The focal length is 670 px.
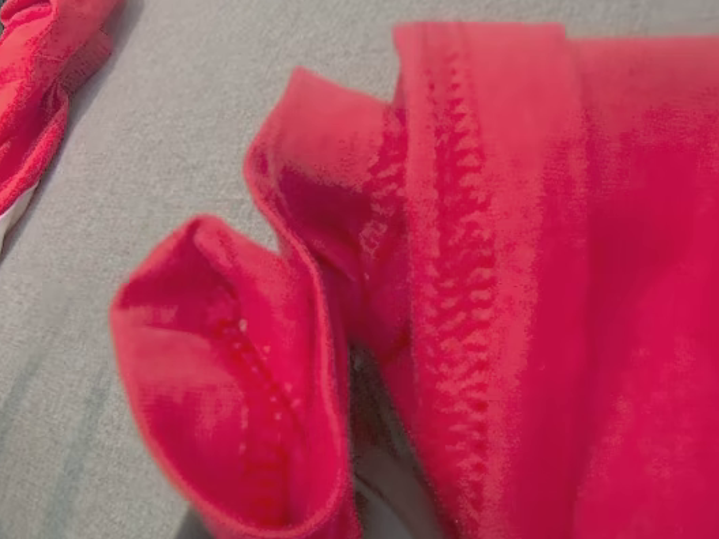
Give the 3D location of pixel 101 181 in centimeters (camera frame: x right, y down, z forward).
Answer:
(-11.3, -3.8, 28.8)

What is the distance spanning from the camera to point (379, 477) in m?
0.07

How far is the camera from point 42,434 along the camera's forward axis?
0.22 metres

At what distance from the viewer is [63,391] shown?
227mm

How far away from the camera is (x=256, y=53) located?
0.26 metres

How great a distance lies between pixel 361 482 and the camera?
0.07 metres

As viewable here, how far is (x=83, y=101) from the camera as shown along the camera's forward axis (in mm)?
363

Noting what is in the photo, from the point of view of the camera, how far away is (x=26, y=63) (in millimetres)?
329

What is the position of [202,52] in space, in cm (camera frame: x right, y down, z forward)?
(-7.0, -9.6, 29.7)

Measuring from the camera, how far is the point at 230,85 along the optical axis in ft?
0.86

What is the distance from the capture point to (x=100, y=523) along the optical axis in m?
0.18
